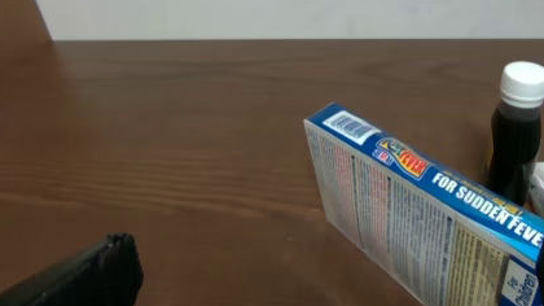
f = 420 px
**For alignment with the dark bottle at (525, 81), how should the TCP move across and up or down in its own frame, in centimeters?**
right 12.8 cm, down 3.4 cm

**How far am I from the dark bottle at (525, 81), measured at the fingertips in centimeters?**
approx. 22.3 cm

